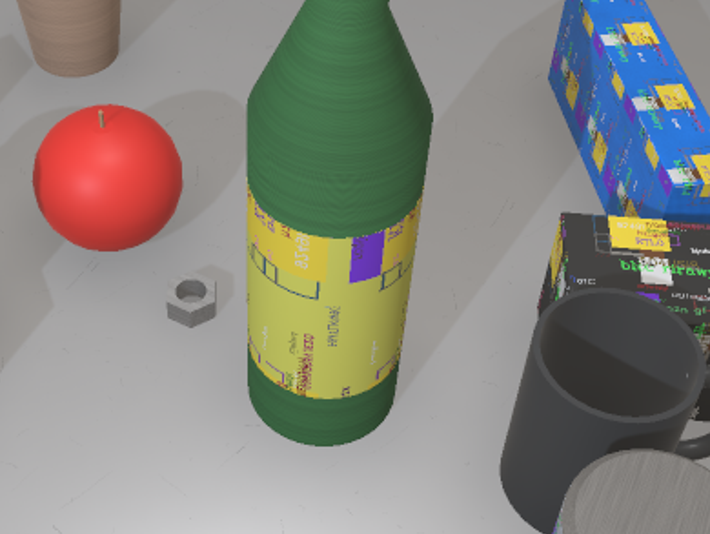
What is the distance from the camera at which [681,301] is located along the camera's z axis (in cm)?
58.7

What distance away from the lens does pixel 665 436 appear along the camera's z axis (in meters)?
0.525

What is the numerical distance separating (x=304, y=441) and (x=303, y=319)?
0.093 m

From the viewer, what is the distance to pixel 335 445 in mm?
611

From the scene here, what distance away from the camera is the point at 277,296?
0.537 m

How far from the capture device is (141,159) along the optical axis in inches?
25.21

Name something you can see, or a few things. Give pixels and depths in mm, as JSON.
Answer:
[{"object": "box", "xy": [638, 110], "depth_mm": 670}]

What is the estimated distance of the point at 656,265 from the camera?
23.71 inches

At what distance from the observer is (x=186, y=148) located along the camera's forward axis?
74.8 cm

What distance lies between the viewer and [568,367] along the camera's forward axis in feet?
1.955

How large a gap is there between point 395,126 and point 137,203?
215 millimetres

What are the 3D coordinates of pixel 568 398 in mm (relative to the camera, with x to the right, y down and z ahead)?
(88, 54, 516)

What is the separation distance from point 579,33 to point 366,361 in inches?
11.28

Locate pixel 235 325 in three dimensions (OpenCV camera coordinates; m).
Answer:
(-0.064, 0.031, 0.657)
